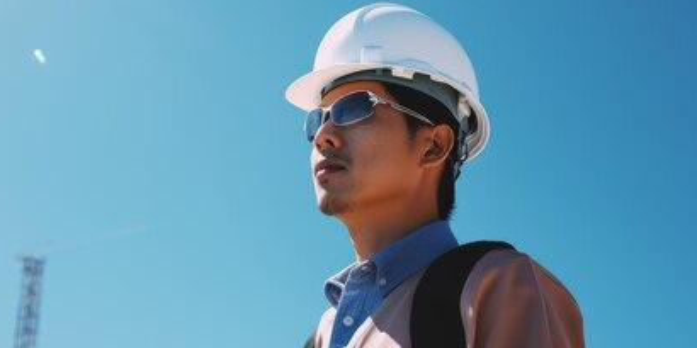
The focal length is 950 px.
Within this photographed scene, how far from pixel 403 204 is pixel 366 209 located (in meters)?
0.11

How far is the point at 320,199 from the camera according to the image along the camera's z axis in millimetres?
2874

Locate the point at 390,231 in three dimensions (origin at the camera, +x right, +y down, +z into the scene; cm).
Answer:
(13, 17, 285)

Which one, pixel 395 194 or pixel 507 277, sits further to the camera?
pixel 395 194

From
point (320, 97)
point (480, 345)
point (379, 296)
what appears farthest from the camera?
point (320, 97)

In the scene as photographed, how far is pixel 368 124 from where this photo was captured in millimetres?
2873

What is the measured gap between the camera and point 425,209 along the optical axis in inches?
114

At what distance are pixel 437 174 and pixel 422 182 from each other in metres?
0.07

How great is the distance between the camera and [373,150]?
9.32 feet

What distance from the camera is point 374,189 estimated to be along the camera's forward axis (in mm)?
2819

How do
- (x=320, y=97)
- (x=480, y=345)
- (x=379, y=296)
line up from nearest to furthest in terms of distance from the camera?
(x=480, y=345)
(x=379, y=296)
(x=320, y=97)

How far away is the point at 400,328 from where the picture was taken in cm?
240

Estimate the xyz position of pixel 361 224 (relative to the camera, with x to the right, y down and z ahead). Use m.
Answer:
(0.04, 0.15, 2.89)

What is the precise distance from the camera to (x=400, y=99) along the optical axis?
2992mm

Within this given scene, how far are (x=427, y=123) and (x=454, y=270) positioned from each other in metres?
0.70

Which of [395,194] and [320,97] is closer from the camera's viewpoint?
[395,194]

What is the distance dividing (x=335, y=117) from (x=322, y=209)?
0.93 ft

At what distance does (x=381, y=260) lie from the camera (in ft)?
9.04

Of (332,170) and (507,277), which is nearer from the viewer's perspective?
(507,277)

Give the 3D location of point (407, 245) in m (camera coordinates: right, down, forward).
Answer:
(0.17, 0.21, 2.76)

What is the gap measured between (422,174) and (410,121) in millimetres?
169

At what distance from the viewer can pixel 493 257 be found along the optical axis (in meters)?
2.33

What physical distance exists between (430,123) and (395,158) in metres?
0.19
